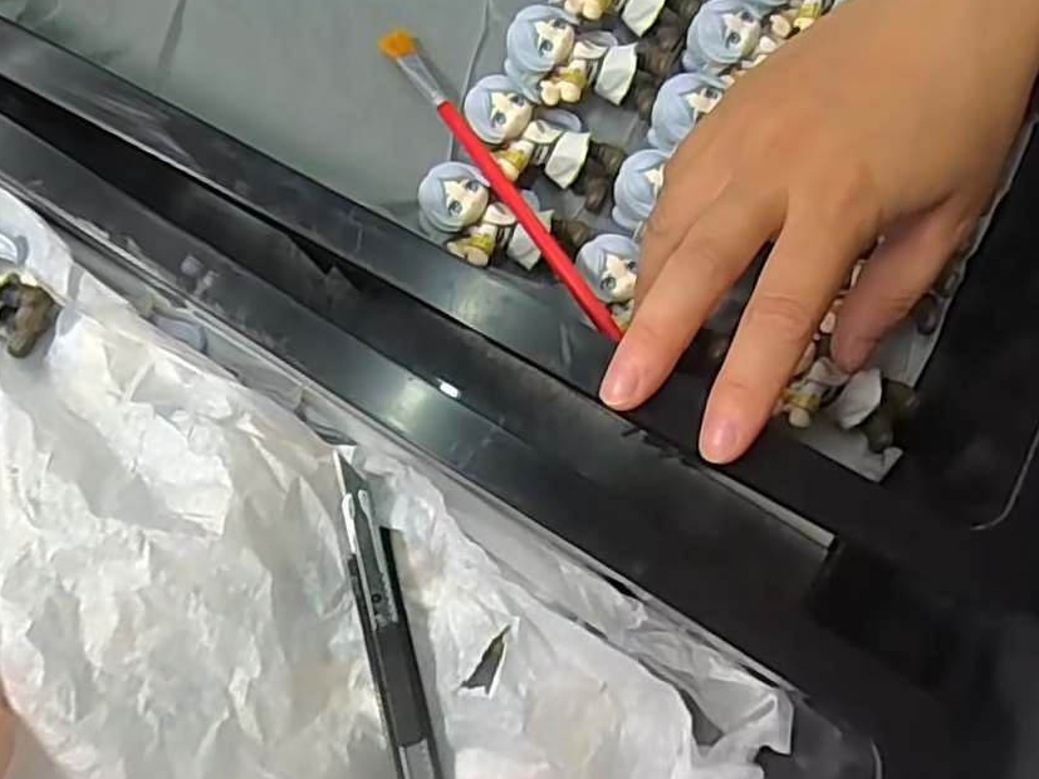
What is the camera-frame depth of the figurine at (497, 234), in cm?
31.3
